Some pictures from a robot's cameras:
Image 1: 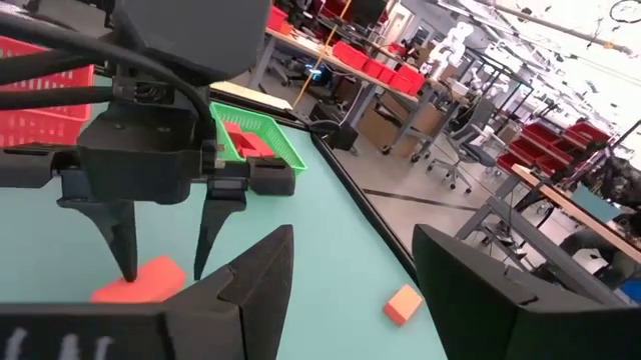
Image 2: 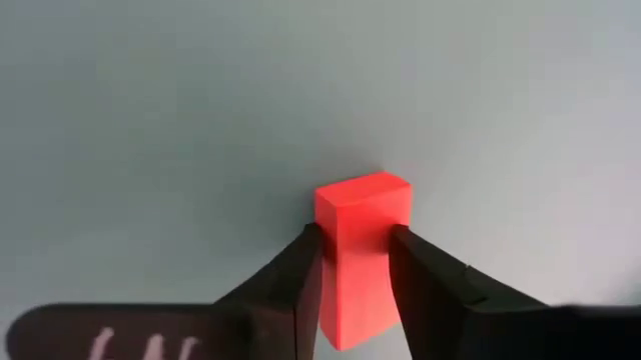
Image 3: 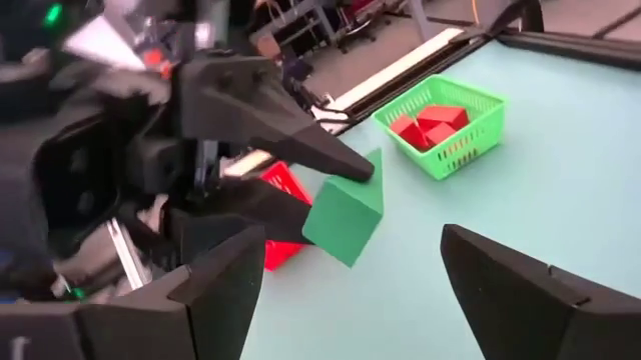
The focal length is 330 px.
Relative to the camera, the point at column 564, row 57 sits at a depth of 16.6 inches.
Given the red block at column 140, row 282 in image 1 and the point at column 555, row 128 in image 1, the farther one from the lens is the point at column 555, row 128 in image 1.
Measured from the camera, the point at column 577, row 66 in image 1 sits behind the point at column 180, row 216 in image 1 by 137.2 inches.
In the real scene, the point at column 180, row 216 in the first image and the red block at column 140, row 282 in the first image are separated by 4.6 inches, point to point.
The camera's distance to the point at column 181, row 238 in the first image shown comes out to 13.0 inches.
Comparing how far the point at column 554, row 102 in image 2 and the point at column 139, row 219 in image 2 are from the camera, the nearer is the point at column 139, row 219 in image 2.
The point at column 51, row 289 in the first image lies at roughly 9.2 inches from the camera.
